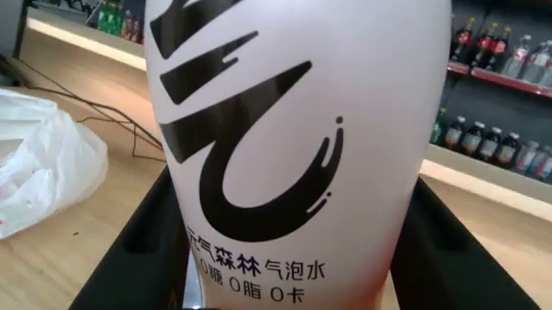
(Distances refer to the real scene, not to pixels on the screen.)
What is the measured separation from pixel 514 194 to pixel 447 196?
0.12m

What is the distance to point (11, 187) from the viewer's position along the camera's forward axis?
37.7 cm

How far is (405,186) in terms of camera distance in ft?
0.26

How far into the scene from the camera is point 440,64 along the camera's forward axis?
0.230ft

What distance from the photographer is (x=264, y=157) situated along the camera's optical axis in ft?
0.22

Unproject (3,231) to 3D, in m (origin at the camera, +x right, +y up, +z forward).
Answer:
(-0.250, -0.070, 0.292)

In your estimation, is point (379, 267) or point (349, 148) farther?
point (379, 267)

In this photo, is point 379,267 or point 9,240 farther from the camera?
point 9,240

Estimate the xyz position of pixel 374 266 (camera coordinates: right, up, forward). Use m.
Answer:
(0.024, -0.028, 0.084)

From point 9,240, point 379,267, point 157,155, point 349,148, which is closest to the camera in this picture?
point 349,148

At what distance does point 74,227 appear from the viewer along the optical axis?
0.39 metres

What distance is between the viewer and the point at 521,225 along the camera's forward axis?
0.48 metres

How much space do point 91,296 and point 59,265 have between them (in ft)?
1.10

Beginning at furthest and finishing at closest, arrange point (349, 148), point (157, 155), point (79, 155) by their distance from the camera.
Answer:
point (157, 155), point (79, 155), point (349, 148)

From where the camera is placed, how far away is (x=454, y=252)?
7.9 centimetres

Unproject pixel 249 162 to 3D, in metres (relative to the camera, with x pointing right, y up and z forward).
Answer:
(-0.005, -0.001, 0.067)

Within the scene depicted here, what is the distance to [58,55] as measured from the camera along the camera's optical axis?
729 mm

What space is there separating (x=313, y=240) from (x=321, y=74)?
3.6 cm

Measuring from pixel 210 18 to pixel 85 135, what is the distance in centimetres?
46.2

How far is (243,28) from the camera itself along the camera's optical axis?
0.06 metres

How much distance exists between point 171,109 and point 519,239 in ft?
1.86

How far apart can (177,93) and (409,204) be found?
0.06 m

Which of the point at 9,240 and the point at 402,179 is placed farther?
the point at 9,240
